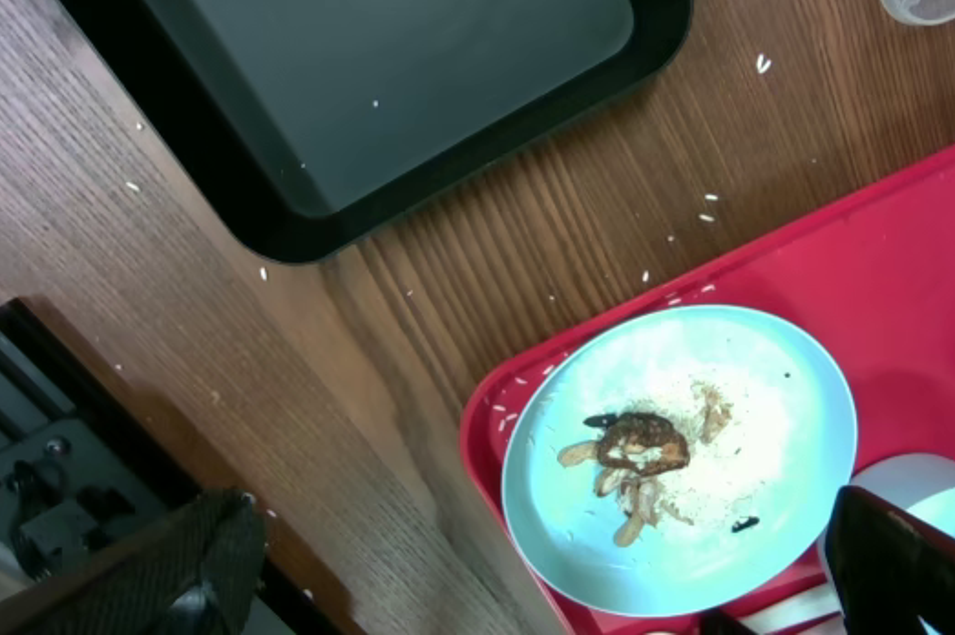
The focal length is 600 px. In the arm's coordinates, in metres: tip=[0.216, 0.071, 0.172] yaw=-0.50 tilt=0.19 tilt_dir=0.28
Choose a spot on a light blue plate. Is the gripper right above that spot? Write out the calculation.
Light blue plate: at (656, 579)
Where the gripper would land: (491, 251)
Offset right in the picture ≈ 0.089 m
Offset up in the picture ≈ -0.190 m
Picture right, in the arm's axes = (cos(yaw), sin(yaw)) = (cos(-0.50), sin(-0.50)) = (0.878, -0.479)
Picture up, in the arm's axes = (-sin(yaw), cos(yaw)) = (0.479, 0.878)
Move = offset right × picture right + offset up × picture up = 0.089 × (0.878, -0.479) + (-0.190) × (0.479, 0.878) = (-0.013, -0.209) m
Target = tip + move = (0.216, 0.071) + (-0.013, -0.209) = (0.203, -0.138) m
Length of the move = √((-0.013)² + (-0.209)²) = 0.209 m
Lined up (within 0.02 m)? 0.209 ≥ 0.02, so no
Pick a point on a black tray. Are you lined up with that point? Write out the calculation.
Black tray: at (262, 196)
Where the gripper would land: (491, 251)
Offset right in the picture ≈ -0.094 m
Offset up in the picture ≈ 0.027 m
Picture right, in the arm's axes = (cos(yaw), sin(yaw)) = (cos(-0.50), sin(-0.50)) = (0.878, -0.479)
Picture up, in the arm's axes = (-sin(yaw), cos(yaw)) = (0.479, 0.878)
Move = offset right × picture right + offset up × picture up = -0.094 × (0.878, -0.479) + 0.027 × (0.479, 0.878) = (-0.070, 0.069) m
Target = tip + move = (0.216, 0.071) + (-0.070, 0.069) = (0.146, 0.140) m
Length of the move = √((-0.070)² + 0.069²) = 0.098 m
Lined up (within 0.02 m)? 0.098 ≥ 0.02, so no
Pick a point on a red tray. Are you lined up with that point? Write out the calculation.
Red tray: at (928, 269)
Where the gripper would land: (491, 251)
Offset right in the picture ≈ 0.223 m
Offset up in the picture ≈ -0.014 m
Picture right, in the arm's axes = (cos(yaw), sin(yaw)) = (cos(-0.50), sin(-0.50)) = (0.878, -0.479)
Picture up, in the arm's axes = (-sin(yaw), cos(yaw)) = (0.479, 0.878)
Move = offset right × picture right + offset up × picture up = 0.223 × (0.878, -0.479) + (-0.014) × (0.479, 0.878) = (0.189, -0.119) m
Target = tip + move = (0.216, 0.071) + (0.189, -0.119) = (0.405, -0.048) m
Length of the move = √(0.189² + (-0.119)²) = 0.223 m
Lined up (within 0.02 m)? 0.223 ≥ 0.02, so no
